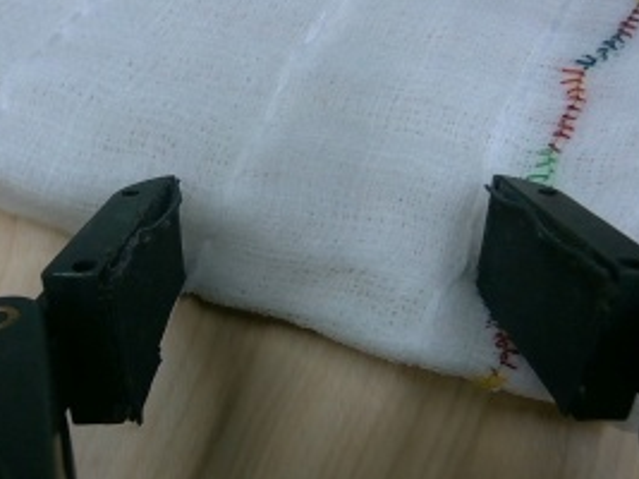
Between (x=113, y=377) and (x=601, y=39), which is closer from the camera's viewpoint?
(x=113, y=377)

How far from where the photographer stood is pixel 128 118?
0.101m

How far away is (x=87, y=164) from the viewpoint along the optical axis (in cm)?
10.1

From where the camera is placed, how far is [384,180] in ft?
0.324

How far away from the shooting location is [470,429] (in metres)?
0.101

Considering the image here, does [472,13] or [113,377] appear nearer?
[113,377]

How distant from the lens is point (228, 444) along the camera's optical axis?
3.89 inches

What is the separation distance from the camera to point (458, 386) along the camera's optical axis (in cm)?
10.3

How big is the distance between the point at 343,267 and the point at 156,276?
0.107ft

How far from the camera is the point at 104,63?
0.105m

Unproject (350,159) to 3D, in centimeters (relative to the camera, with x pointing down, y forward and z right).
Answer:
(-1.5, 10.0, 0.6)

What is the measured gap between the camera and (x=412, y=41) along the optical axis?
4.33 inches

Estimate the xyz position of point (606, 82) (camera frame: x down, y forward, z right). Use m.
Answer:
(-0.032, 0.107, 0.058)

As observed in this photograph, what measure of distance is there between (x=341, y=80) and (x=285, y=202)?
2.9cm

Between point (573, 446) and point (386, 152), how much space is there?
0.066m

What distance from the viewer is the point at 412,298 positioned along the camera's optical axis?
0.328ft

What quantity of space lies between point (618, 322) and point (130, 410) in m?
0.066

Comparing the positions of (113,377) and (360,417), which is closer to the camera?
(113,377)

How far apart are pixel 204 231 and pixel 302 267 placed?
20 millimetres

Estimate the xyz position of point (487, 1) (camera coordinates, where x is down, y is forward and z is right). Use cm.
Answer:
(-5.3, 11.6, 3.7)

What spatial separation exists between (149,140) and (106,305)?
4.4 centimetres
